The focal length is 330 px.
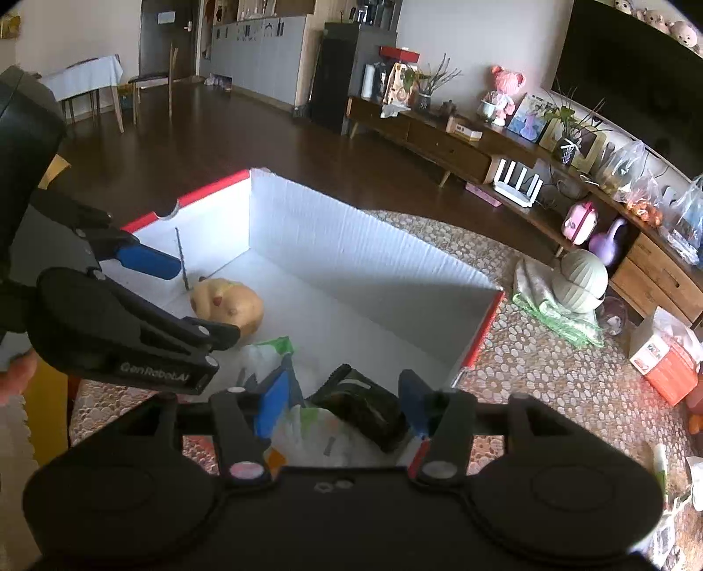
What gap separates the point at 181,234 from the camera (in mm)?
285

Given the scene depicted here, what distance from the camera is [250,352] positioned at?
23.8 centimetres

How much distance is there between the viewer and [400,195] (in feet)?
5.635

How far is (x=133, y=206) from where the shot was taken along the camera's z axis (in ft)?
4.491

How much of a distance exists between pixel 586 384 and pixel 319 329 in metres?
0.338

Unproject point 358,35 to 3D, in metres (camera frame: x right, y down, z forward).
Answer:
(0.094, -1.825, 1.719)

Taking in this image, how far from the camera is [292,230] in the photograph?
33.9cm

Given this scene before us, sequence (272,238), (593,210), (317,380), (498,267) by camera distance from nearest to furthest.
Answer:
1. (317,380)
2. (272,238)
3. (498,267)
4. (593,210)

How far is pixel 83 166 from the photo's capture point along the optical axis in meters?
1.683

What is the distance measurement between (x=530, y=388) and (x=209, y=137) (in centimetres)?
253.5

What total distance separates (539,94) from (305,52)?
193.3 centimetres

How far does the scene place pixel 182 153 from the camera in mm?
1848

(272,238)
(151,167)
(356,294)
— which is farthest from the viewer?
(151,167)

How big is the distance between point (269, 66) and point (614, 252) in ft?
10.708

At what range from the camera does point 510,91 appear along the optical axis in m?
1.436

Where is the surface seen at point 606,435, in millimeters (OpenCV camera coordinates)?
(306, 159, 268)

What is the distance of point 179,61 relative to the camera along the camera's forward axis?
3.503m

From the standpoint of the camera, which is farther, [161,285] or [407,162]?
[407,162]

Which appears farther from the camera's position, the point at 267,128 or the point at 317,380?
the point at 267,128

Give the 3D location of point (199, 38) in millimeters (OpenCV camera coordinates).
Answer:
(-2192, -3933, 3379)

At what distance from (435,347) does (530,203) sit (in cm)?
162.1

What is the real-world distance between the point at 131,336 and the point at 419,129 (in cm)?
203.3

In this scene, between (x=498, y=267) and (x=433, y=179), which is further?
(x=433, y=179)
